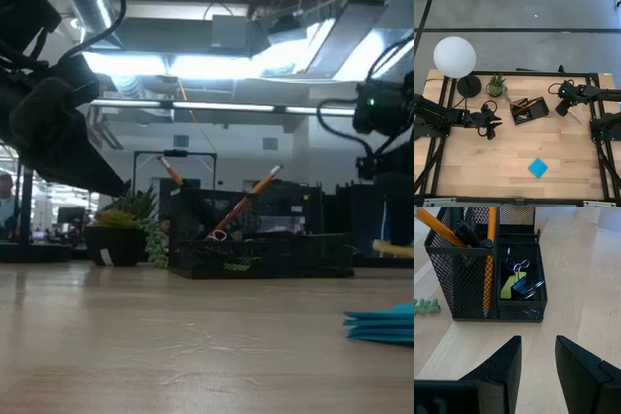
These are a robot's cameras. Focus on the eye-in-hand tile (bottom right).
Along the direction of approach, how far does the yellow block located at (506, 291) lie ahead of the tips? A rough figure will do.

about 12 cm

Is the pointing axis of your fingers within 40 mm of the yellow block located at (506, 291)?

yep

